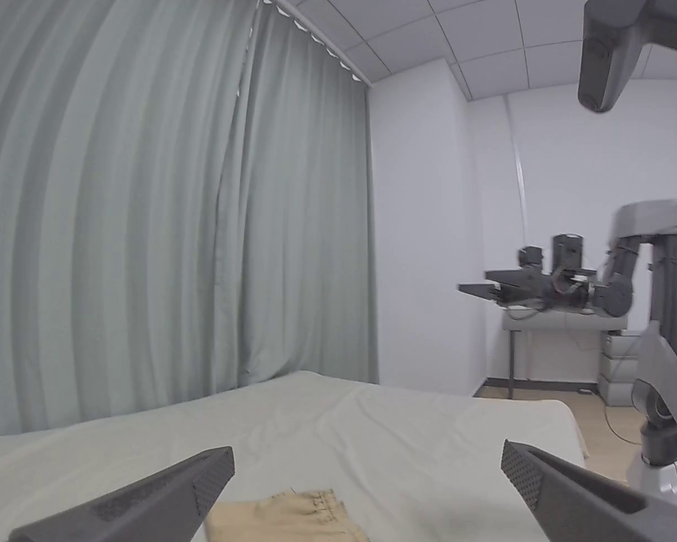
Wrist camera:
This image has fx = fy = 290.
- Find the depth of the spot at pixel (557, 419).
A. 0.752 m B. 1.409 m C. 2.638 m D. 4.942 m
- A. 0.752 m
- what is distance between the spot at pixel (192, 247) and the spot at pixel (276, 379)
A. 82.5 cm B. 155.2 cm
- A. 82.5 cm
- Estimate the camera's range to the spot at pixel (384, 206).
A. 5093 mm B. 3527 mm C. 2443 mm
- C. 2443 mm
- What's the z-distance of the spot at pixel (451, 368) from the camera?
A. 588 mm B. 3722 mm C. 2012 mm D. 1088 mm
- C. 2012 mm
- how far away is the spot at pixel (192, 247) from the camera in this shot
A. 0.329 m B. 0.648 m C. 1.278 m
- C. 1.278 m
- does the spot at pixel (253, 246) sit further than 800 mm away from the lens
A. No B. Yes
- B. Yes
